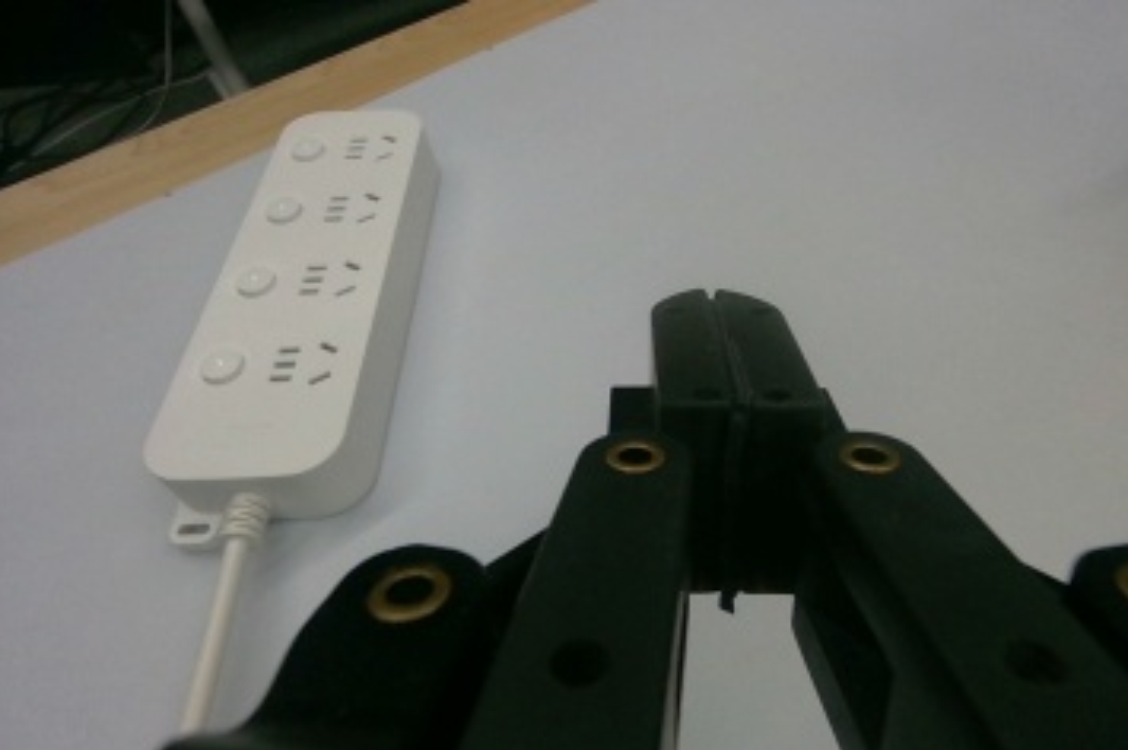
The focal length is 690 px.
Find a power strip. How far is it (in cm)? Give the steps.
Location: (293, 309)
Edge pixels: (220, 275), (398, 352)
Size in the image = √((398 - 220)² + (352 - 275)²) = 194 px
Physical size ≈ 7.8 cm
Distance from the camera = focal length · physical size / size in the image = 690 · 7.8 / 194 = 27.7 cm
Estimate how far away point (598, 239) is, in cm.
33.0
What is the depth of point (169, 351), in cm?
29.2
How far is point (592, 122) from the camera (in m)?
0.384
